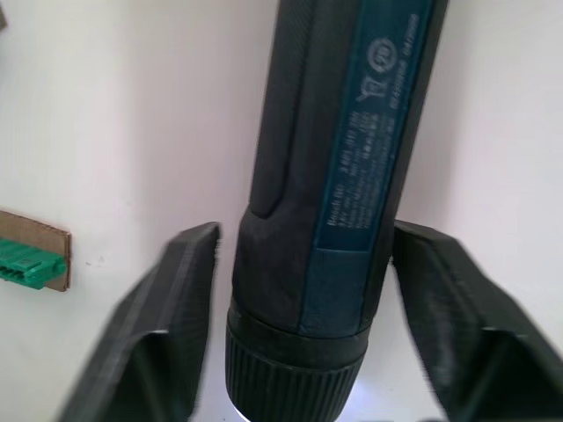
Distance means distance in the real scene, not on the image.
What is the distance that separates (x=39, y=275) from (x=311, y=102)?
12.3 centimetres

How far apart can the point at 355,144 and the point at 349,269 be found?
0.090 feet

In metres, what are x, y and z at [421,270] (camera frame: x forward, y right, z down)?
(0.078, 0.032, 0.015)

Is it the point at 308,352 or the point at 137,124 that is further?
the point at 137,124

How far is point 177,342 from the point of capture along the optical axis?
0.06 m

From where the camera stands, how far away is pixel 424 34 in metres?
0.07

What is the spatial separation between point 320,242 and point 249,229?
0.02 m

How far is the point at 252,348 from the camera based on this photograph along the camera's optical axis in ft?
0.28

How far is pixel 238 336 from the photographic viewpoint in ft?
0.29

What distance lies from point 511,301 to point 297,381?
0.05 m

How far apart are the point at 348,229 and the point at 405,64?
1.35 inches

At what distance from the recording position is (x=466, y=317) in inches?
2.44

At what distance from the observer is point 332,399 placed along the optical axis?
0.09 meters

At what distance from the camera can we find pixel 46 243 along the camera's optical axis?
13.4 cm

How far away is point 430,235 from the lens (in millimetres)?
81

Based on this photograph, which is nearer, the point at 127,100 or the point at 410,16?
the point at 410,16

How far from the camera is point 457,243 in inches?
3.00

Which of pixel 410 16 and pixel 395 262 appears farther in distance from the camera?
pixel 395 262

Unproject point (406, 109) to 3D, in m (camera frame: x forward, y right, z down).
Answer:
(0.069, 0.025, -0.019)

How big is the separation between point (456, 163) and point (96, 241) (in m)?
0.13

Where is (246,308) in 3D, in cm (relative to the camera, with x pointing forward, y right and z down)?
(8.7, -0.9, 2.6)
